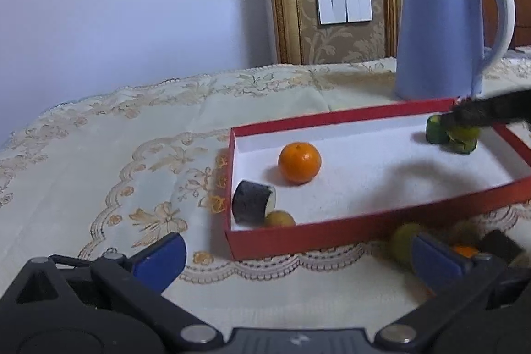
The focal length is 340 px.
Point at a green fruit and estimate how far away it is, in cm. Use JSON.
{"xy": [402, 238], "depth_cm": 24.0}
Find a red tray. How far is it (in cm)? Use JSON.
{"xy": [381, 178], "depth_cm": 34.9}
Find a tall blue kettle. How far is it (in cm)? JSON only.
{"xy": [442, 58], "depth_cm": 46.5}
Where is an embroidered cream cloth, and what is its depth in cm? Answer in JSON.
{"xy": [124, 168], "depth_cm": 41.5}
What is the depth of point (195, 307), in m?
0.226
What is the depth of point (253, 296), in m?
0.235
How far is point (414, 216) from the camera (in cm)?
26.3
